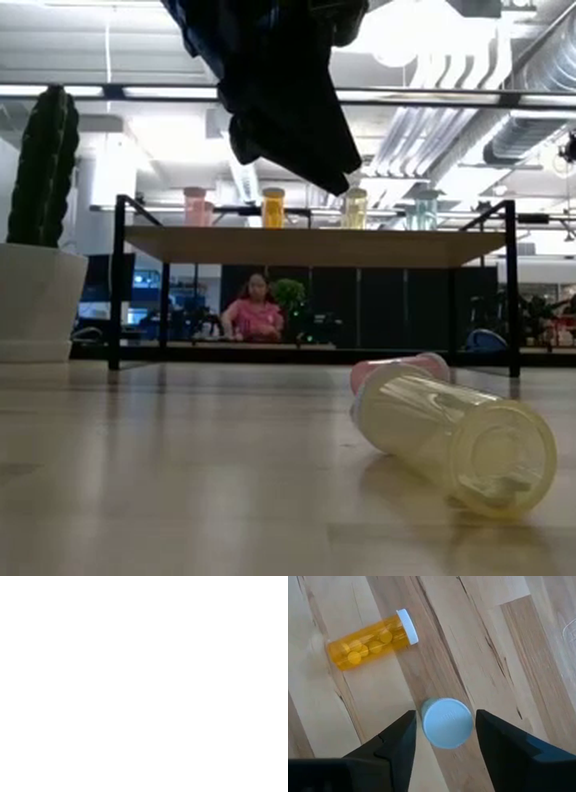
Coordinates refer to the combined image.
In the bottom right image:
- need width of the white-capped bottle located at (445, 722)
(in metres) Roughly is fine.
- 0.03 metres
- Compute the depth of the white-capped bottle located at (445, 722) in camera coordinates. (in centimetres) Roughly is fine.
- 10 centimetres
